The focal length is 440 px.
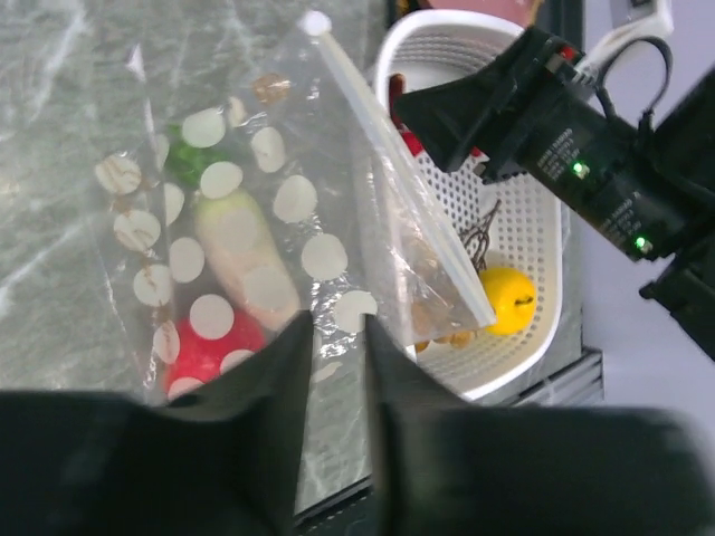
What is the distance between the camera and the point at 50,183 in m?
0.29

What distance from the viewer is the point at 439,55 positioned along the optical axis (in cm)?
43.5

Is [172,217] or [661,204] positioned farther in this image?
[172,217]

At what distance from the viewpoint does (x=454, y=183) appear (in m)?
0.50

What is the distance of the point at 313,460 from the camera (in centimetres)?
43.8

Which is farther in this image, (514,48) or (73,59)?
(73,59)

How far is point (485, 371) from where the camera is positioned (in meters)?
0.46

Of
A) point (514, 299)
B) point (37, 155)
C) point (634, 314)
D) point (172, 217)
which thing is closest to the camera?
point (37, 155)

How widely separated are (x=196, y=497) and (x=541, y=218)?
50.9 cm

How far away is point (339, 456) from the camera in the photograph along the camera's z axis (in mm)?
454

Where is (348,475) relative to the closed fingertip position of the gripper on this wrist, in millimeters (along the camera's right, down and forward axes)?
(-3, 200, 314)

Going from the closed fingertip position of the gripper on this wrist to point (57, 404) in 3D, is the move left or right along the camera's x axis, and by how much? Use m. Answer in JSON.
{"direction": "left", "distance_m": 0.019}

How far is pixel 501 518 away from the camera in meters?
0.04

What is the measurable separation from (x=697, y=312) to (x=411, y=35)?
0.947ft

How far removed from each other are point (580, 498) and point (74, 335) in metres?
0.36

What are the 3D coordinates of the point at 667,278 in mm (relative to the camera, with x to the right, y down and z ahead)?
(177, 4, 246)

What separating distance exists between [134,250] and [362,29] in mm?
296

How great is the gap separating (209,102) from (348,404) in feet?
1.03

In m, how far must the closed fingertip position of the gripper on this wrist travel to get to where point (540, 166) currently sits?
0.21

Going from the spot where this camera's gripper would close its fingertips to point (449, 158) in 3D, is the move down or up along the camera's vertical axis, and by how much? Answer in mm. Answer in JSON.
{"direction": "up", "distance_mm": 94}

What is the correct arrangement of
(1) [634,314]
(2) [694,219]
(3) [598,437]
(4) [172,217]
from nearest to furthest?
(3) [598,437]
(2) [694,219]
(4) [172,217]
(1) [634,314]

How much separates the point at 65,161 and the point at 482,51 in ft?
1.27

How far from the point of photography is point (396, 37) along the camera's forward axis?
338 mm

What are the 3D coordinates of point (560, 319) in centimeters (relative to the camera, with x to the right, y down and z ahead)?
(31.6, 7.6, 67.3)

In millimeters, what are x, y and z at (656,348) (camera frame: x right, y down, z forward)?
(472, 123, 680)

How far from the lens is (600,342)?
2.466 ft

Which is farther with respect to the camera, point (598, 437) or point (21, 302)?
point (21, 302)
